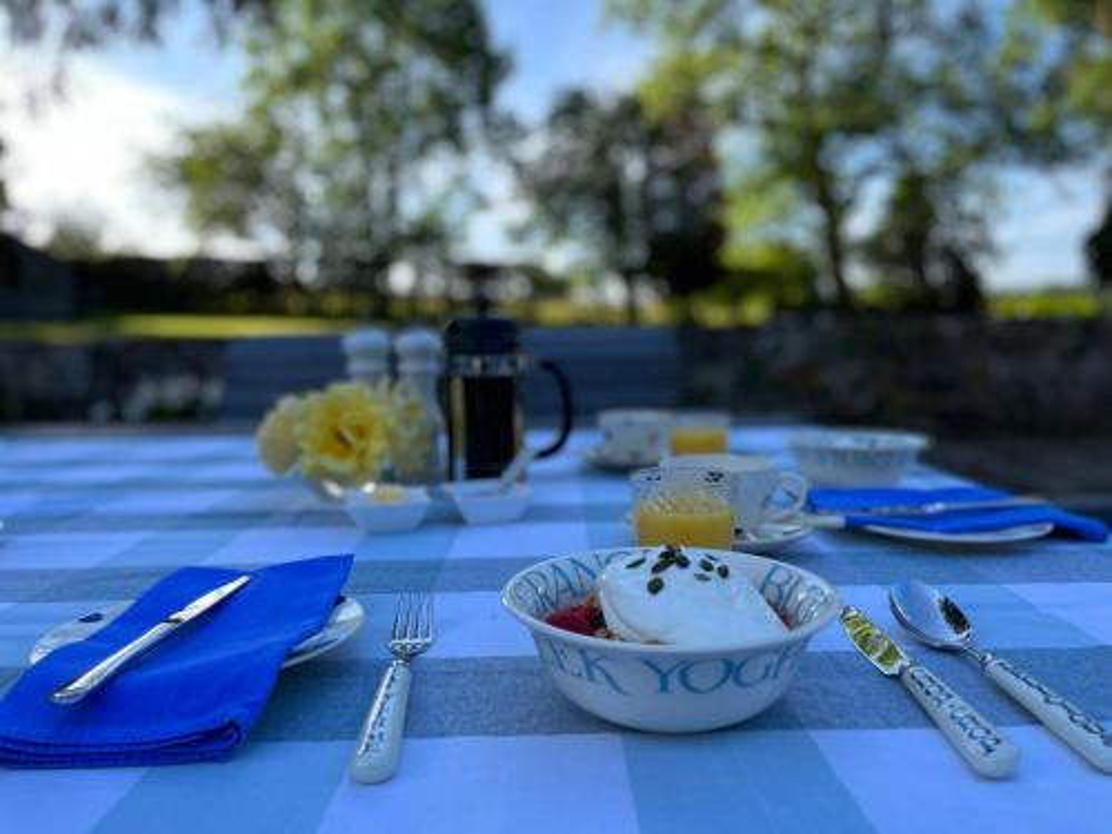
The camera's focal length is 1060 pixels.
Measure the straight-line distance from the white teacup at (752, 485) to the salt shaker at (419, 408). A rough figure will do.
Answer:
36 cm.
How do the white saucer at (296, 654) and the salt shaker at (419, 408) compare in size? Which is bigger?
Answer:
The white saucer.
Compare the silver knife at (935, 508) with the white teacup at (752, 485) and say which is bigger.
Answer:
The silver knife.
